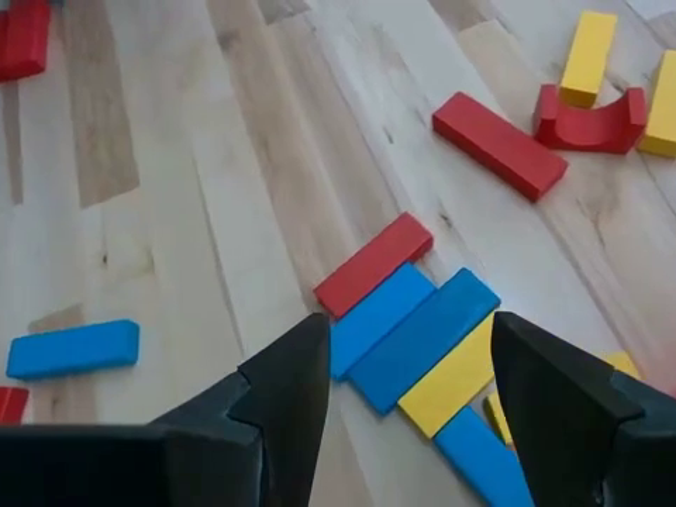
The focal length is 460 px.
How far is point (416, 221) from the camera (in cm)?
27.9
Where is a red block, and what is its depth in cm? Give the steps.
Position in the image: (469, 126)
Edge pixels: (443, 105), (553, 184)
Size in pixels = sqrt((553 - 443)^2 + (184 - 105)^2) = 135 px
Actual size ≈ 9.1 cm
Distance = focal length * actual size / size in pixels = 460 * 9.1 / 135 = 31.0 cm
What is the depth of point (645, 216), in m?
0.278
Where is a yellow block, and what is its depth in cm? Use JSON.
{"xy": [664, 141], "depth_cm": 28.2}
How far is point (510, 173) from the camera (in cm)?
29.0
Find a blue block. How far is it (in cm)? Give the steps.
Position in the image: (85, 349)
Edge pixels: (8, 362), (139, 340)
Size in pixels = sqrt((139 - 8)^2 + (362 - 340)^2) = 133 px
Actual size ≈ 7.7 cm
Distance = focal length * actual size / size in pixels = 460 * 7.7 / 133 = 26.6 cm
